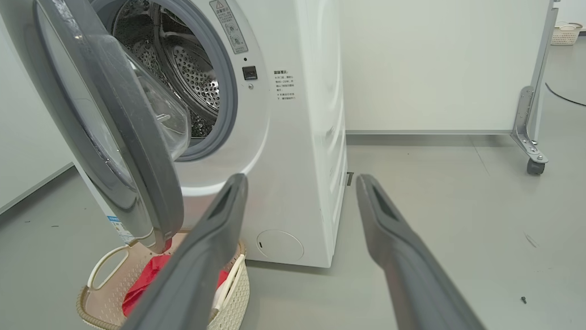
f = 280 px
estimated depth of the spot at pixel column 232, row 132 (mm) = 509
distance from the spot at pixel column 317, row 194 to the spot at pixel column 531, row 246 (mm) = 510
camera range to the spot at pixel column 77, row 125 (mm) = 434
camera depth of the spot at pixel column 531, row 246 (mm) = 597
depth to the spot at pixel column 480, row 281 (mm) = 547
nearer to lens (the spot at pixel column 317, row 194 / the spot at pixel column 29, row 259) = spot at pixel column 317, row 194
